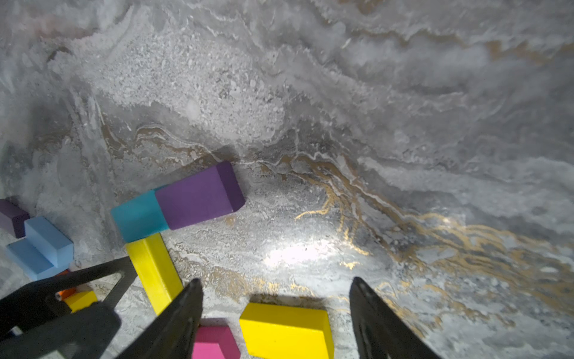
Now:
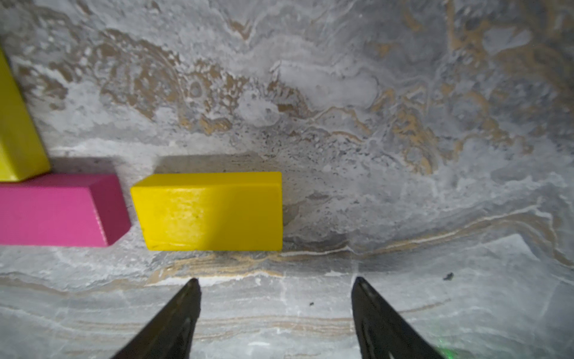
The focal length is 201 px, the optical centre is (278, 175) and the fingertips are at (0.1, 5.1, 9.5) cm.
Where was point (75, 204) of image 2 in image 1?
[213, 355]
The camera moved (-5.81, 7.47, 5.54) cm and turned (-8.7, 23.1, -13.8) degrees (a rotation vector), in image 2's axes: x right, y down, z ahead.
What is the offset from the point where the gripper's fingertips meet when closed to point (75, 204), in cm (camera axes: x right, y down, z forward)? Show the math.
Same point in image 1: (213, 355)
Lens distortion: small, but non-square pixels can throw off triangulation
Depth: about 8.4 cm
Right of the camera = (x - centre x) * depth / focal length = (75 - 278) * 8.4 / 201 = -8.5 cm
Down from the camera = (y - centre y) * depth / focal length = (204 - 175) * 8.4 / 201 = 1.2 cm
From the fingertips = (right, down, depth) - fingertips = (-8.5, 1.2, 8.4) - (0.1, 5.1, 9.5) = (-8.6, -3.9, -1.1) cm
If I closed now, would that point be between the fingertips? no
